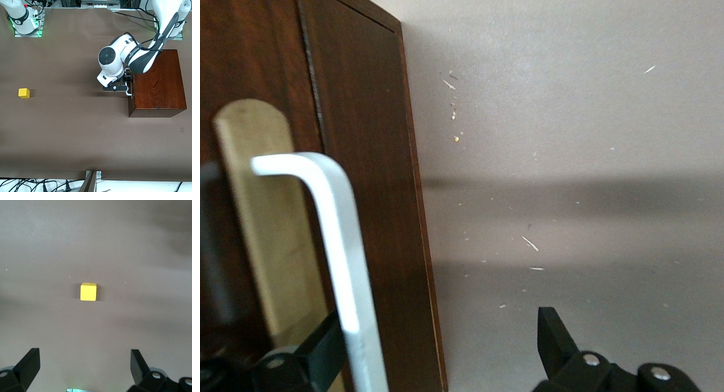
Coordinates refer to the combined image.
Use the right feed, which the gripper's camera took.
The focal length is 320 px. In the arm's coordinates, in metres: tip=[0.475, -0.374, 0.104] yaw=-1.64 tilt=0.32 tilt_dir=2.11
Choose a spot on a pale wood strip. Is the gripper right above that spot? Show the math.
Pale wood strip: at (258, 220)
Going straight down, the gripper lands at: (487, 237)
Error right in the image ≈ -0.057 m
Error up in the image ≈ 0.065 m
Image right, in the arm's axes = (cos(yaw), sin(yaw)) = (cos(-1.64), sin(-1.64)) = (-0.069, -0.998)
Image up, in the arm's axes = (-sin(yaw), cos(yaw)) = (0.998, -0.069)
Move = error right × image right + error up × image up = -0.057 × (-0.069, -0.998) + 0.065 × (0.998, -0.069) = (0.069, 0.052) m
Target = tip + move = (0.475, -0.374) + (0.069, 0.052) = (0.544, -0.322) m
Length of the move = √(0.069² + 0.052²) = 0.086 m
Lined up (within 0.02 m)? 0.086 ≥ 0.02, so no
